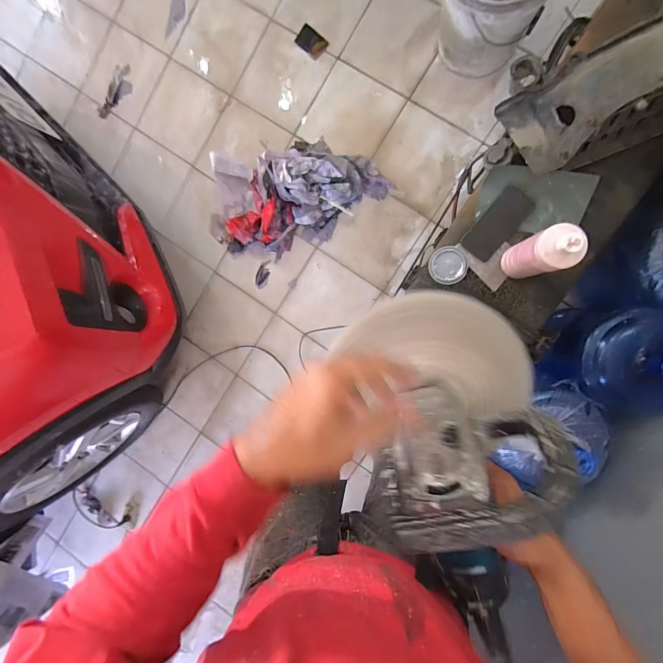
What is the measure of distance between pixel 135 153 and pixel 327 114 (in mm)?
798

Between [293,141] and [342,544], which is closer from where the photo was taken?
[342,544]

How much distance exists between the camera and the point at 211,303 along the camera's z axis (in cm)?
133.5

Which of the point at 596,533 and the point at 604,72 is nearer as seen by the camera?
the point at 604,72

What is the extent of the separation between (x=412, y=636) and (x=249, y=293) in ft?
3.830

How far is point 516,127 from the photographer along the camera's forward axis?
2.531ft

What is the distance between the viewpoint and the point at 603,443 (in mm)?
820

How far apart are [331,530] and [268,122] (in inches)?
52.82

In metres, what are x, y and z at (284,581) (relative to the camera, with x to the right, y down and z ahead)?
(-0.053, 0.284, 0.387)

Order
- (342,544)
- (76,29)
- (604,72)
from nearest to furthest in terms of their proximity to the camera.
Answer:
(342,544)
(604,72)
(76,29)

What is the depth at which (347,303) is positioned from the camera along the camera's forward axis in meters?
1.275

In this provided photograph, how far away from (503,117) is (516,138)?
0.056 metres

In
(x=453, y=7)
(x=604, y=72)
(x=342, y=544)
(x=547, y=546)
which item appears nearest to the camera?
(x=547, y=546)

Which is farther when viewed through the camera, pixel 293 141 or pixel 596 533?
pixel 293 141

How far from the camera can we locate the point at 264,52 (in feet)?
4.137

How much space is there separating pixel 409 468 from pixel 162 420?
1.342 m

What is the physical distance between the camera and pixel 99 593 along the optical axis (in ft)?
0.865

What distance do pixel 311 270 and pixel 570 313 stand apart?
90.1cm

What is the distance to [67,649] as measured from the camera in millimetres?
235

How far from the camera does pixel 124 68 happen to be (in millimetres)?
1355

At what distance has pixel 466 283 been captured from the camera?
0.834m

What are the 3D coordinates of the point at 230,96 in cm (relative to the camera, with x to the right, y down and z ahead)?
(-38.7, -89.8, 129.9)

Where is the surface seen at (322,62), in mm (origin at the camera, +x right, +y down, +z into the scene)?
(-32, -965, 1219)
